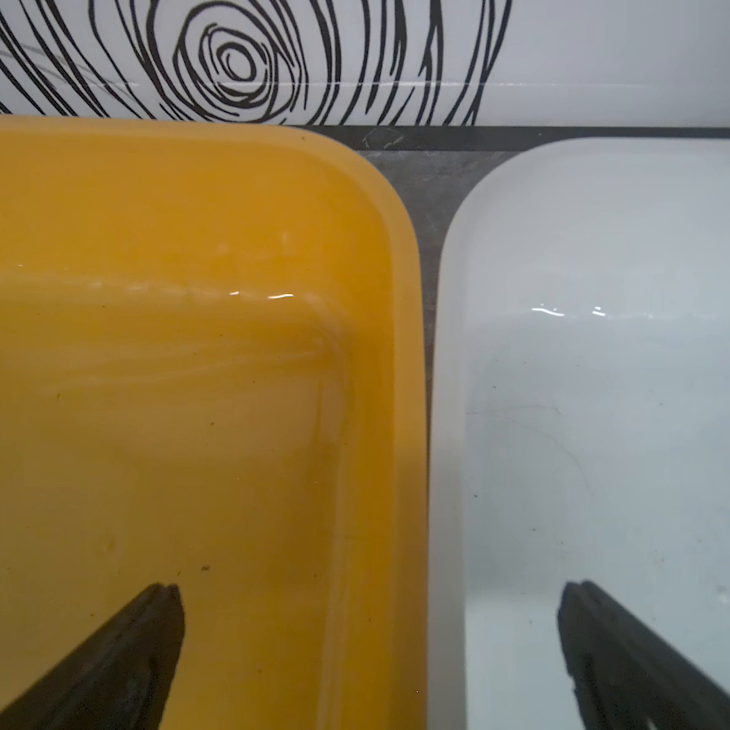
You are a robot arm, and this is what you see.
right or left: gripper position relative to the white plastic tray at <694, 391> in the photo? left
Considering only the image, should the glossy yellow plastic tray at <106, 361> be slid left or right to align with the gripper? right
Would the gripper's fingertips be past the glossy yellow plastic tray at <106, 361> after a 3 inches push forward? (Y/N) N
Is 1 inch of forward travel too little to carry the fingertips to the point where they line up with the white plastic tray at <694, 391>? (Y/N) Y
